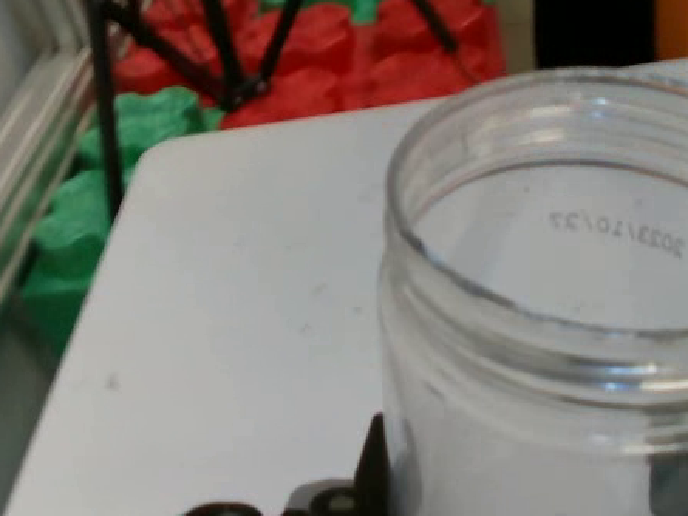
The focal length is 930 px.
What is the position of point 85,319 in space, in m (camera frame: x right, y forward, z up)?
(-0.174, 0.633, -0.041)

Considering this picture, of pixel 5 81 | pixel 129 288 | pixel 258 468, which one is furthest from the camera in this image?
pixel 5 81

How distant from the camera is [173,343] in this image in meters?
0.597

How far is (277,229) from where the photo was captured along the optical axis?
0.675 metres

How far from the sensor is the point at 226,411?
54.0cm

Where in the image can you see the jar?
[606, 373]

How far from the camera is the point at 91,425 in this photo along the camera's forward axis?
55.1cm

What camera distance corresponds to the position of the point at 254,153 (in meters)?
0.768

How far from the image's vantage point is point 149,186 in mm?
755

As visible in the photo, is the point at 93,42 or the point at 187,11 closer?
the point at 93,42

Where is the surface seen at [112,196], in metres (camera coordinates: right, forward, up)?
(-0.197, 0.804, 0.052)

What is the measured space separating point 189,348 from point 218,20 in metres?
0.416

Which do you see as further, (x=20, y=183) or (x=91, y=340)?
(x=20, y=183)

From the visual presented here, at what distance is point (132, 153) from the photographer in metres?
0.930

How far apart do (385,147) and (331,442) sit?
0.298 m

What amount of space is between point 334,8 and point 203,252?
0.518m

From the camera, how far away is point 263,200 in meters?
0.709

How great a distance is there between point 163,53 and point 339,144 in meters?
0.197
